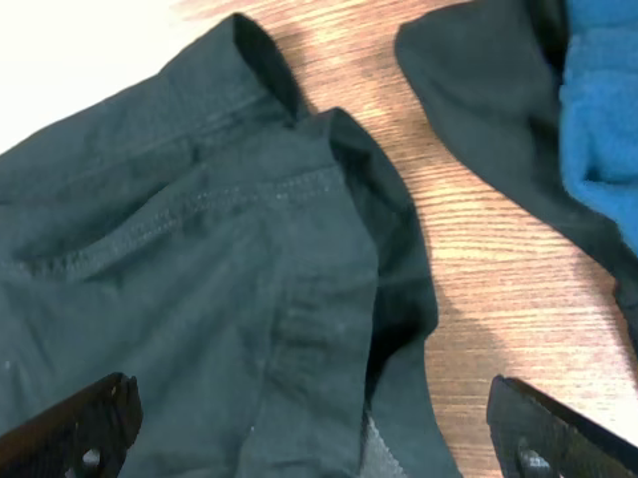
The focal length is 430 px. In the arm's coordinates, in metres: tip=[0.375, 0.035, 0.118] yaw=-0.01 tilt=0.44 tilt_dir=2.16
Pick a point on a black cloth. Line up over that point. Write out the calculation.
Black cloth: at (177, 247)
Going straight down, the gripper lands at: (377, 292)
Gap right in the image ≈ -0.114 m
Gap up in the image ≈ 0.018 m
Image right, in the arm's axes = (cos(yaw), sin(yaw)) = (cos(-0.01), sin(-0.01)) = (1.000, -0.010)
Image up, in the arm's axes = (-sin(yaw), cos(yaw)) = (0.010, 1.000)
Move = gap right × image right + gap up × image up = -0.114 × (1.000, -0.010) + 0.018 × (0.010, 1.000) = (-0.114, 0.019) m
New position = tip + move = (0.375, 0.035) + (-0.114, 0.019) = (0.261, 0.054) m
Distance to move = √((-0.114)² + 0.019²) = 0.116 m
Already lined up (within 0.02 m)? 0.116 ≥ 0.02, so no
